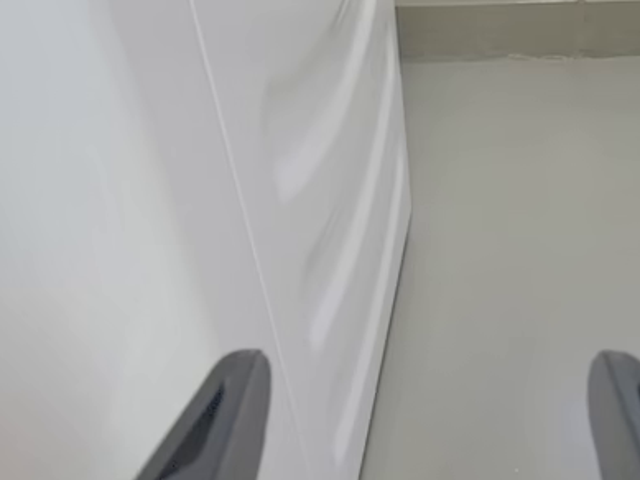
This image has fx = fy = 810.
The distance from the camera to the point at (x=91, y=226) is 259 millimetres.
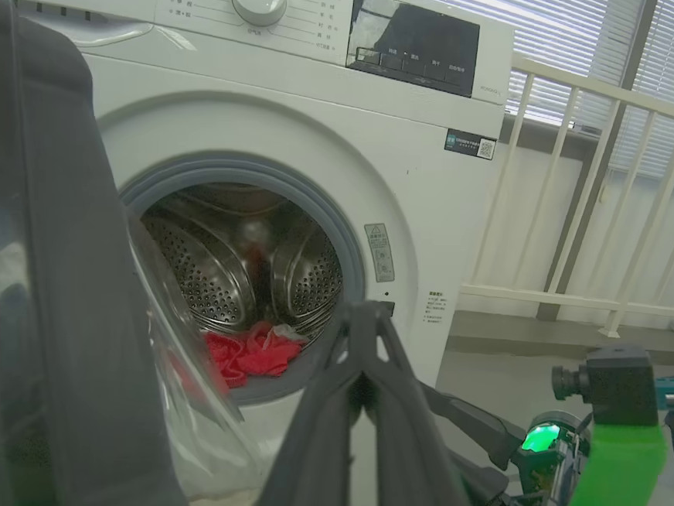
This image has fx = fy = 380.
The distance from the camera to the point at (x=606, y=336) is 1597 millimetres.
